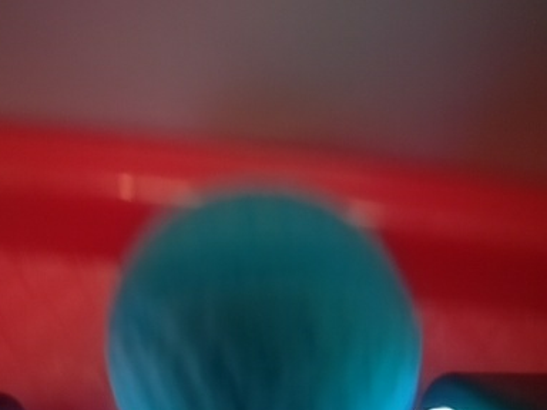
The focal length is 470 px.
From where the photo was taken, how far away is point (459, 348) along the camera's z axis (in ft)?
0.318

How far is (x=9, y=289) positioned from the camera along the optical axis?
0.088 metres

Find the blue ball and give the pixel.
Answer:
(264, 342)

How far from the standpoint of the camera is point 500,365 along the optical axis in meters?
0.097

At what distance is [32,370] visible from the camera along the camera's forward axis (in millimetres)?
84

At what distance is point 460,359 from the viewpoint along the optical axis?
0.096 metres
